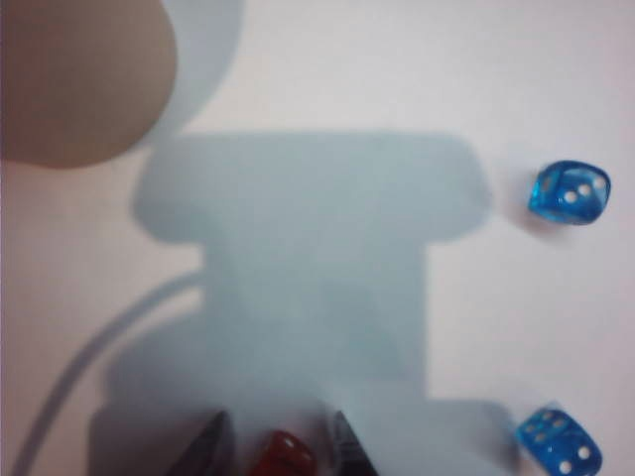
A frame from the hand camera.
Please tell me the depth of the point at [399, 314] as seen from the camera. Report lengths in m.
0.109 meters.

Looking at this photo, what's the depth of the point at [77, 411] in m?
0.108 meters.

Is the point at [473, 197] more distant from the camera than 0.055 meters? Reply YES or NO.
YES.

Report the depth value at the point at [588, 58]. Report lengths in m.
0.112 meters.

How far would I have to move to get from the point at [281, 382] to the point at [252, 32] in a straight line in m?
0.086 meters.

How far is the point at [252, 32] from me, looking through this camera in m?
0.111 meters.

I want to know how far the point at [281, 382] is from the camera. Report lengths in m.
0.108 meters.

the depth at the point at [120, 327] in m?
0.108 meters.

